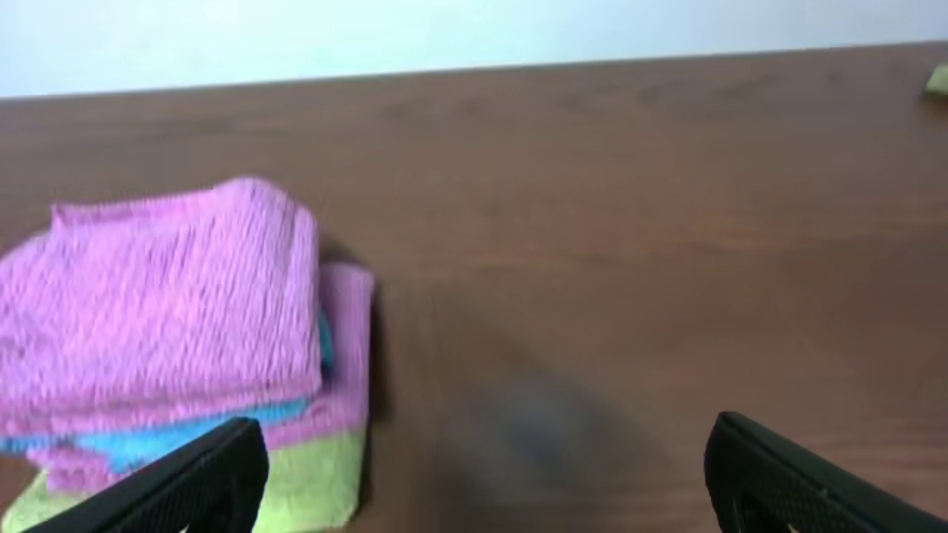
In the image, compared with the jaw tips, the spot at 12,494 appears lower.
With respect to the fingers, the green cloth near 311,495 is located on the left.
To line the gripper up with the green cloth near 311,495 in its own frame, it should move 78mm to the left and 124mm down.
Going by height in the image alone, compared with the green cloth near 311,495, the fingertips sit higher.
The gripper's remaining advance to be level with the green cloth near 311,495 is 85mm.
